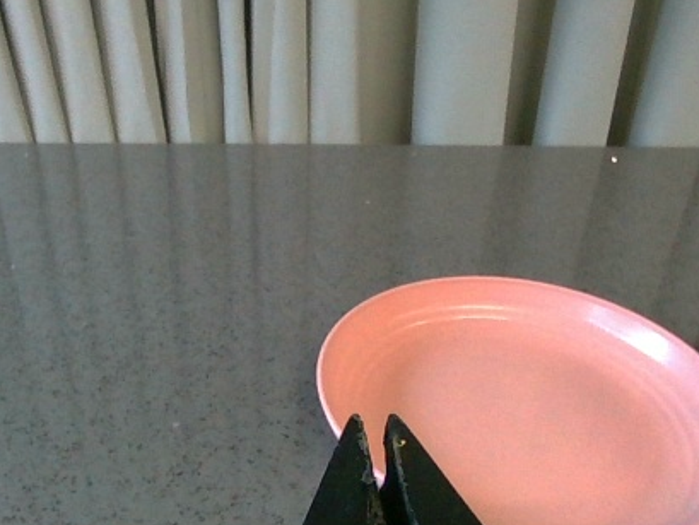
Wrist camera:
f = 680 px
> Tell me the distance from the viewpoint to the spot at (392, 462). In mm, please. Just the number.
85
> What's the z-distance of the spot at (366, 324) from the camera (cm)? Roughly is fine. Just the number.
37
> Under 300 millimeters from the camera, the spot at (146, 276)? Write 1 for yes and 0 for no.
0
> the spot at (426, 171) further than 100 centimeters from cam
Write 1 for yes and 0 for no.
0
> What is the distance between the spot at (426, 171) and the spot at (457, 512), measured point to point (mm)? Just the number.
594
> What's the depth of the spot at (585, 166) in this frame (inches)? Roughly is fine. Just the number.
27
